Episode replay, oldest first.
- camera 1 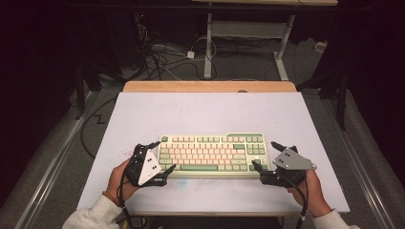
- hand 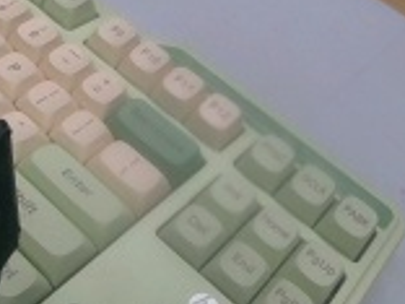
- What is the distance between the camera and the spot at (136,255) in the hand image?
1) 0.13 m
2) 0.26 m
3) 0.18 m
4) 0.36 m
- 3
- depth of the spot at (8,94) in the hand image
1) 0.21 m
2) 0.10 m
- 1
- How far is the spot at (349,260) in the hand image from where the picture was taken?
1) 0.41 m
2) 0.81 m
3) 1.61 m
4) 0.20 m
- 4
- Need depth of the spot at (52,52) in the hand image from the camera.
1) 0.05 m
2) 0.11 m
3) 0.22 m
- 3
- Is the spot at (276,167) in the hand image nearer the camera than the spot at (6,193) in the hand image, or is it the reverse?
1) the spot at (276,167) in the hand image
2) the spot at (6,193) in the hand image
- 2
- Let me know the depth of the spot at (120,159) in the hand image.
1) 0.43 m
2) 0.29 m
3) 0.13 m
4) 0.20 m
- 4
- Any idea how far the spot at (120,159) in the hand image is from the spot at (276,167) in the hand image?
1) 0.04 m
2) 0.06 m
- 2
